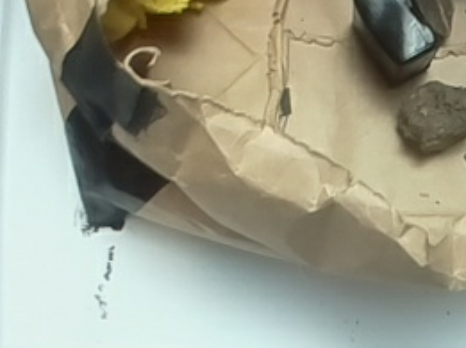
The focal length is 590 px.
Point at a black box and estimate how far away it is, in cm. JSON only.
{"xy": [395, 16], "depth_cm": 25.1}
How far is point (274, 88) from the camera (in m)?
0.286
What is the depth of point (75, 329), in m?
0.284
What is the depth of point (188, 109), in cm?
16.6
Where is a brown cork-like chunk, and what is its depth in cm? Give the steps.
Position in the image: (443, 113)
Opposite edges: (436, 154), (445, 85)
Span in the image = √((445 − 436)² + (154 − 85)²) = 70 px
True span ≈ 3.2 cm
Depth = focal length × true span / span in the image = 590 × 3.2 / 70 = 27.0 cm
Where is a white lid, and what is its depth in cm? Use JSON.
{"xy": [350, 331], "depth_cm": 28.1}
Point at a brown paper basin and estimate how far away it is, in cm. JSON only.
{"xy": [315, 188], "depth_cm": 17.2}
